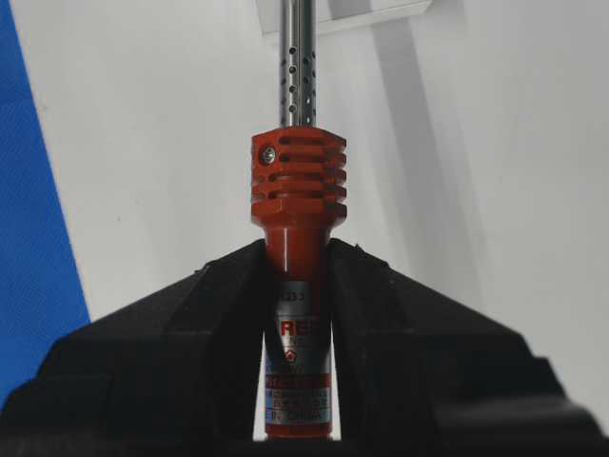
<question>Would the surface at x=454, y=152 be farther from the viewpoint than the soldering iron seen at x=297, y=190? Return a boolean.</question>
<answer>True</answer>
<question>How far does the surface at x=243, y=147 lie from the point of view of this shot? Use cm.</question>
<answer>22.4 cm</answer>
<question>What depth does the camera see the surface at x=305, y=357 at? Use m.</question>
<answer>0.144 m</answer>
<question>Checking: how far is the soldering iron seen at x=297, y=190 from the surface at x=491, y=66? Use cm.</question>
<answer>11.2 cm</answer>
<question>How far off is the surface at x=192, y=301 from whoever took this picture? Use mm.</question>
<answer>101 mm</answer>
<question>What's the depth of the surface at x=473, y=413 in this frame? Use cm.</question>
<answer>7.0 cm</answer>
